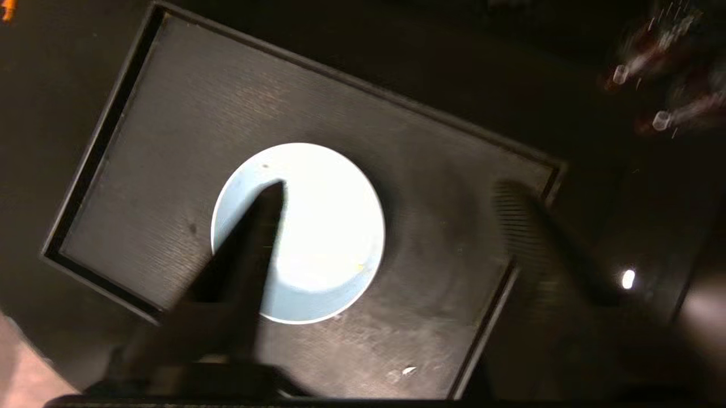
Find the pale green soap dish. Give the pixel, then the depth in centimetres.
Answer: I don't see the pale green soap dish anywhere in the frame.
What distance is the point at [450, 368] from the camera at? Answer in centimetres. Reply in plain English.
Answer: Along the camera's viewing axis, the point at [450, 368] is 27.2 cm out.
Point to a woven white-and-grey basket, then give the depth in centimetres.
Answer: There isn't a woven white-and-grey basket in this view.
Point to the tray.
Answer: [171, 141]
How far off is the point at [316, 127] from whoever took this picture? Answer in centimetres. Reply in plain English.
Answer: Looking through the camera, the point at [316, 127] is about 29.8 cm away.
